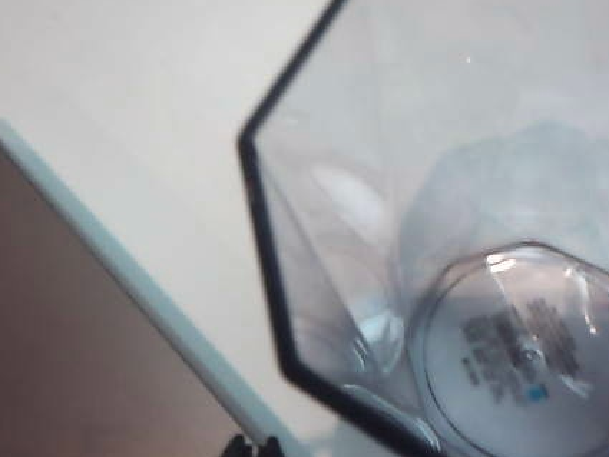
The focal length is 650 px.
the spot at <479, 335> camera distance	16.7 centimeters.
the spot at <360, 344> depth from viewpoint	17.5 centimeters.
the spot at <529, 404> z distance from camera	15.8 centimeters.
distant one of the spot at <417, 417>, the spot at <367, 121>	The spot at <367, 121>.
viewer distance to the spot at <300, 384>	17.5 centimeters.
dist the spot at <300, 384> to the spot at <529, 404>	5.8 centimeters.
depth at the spot at <437, 185>	18.7 centimeters.
